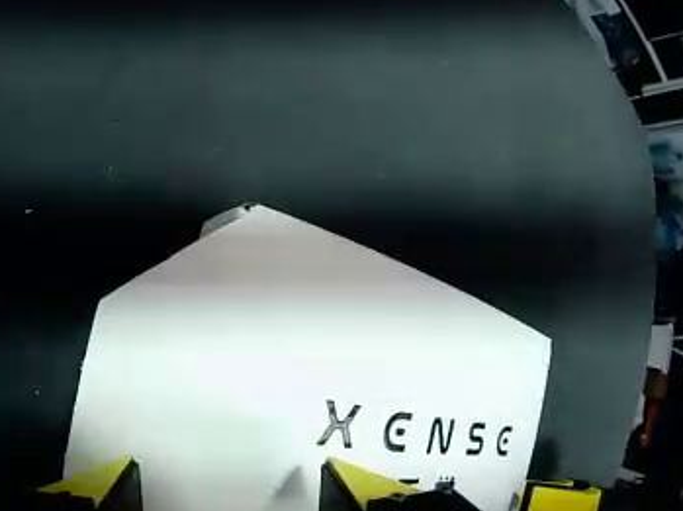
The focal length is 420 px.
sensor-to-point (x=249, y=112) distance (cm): 16.8
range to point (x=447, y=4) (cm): 26.0
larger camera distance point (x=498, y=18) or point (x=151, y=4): point (x=498, y=18)
